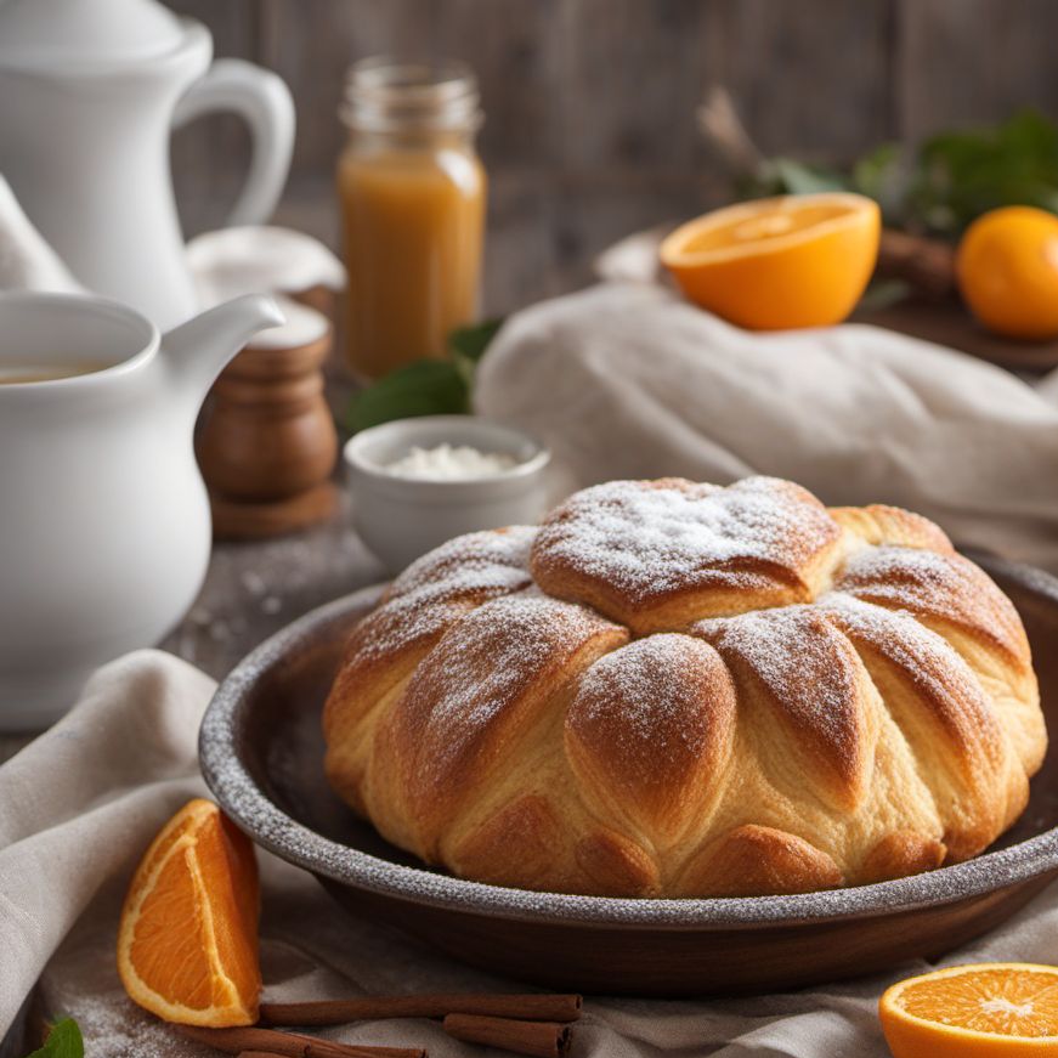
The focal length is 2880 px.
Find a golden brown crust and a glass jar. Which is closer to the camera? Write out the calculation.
Golden brown crust: at (691, 697), depth ≈ 80.5 cm
Glass jar: at (409, 210), depth ≈ 131.3 cm
Compare the depths: 80.5 < 131.3
Answer: golden brown crust
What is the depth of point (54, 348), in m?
1.01
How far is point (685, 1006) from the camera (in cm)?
80.8
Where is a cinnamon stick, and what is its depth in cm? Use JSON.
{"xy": [423, 1008], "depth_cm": 80.6}
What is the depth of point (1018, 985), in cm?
78.4
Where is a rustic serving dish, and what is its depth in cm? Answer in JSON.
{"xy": [714, 939], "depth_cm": 77.3}
